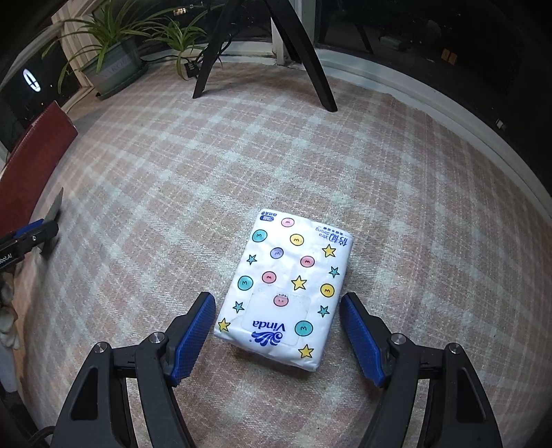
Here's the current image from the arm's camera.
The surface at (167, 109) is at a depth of 0.213 m.
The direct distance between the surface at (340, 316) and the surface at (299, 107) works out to 0.202 m.
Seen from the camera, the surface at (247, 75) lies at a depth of 0.234 m.
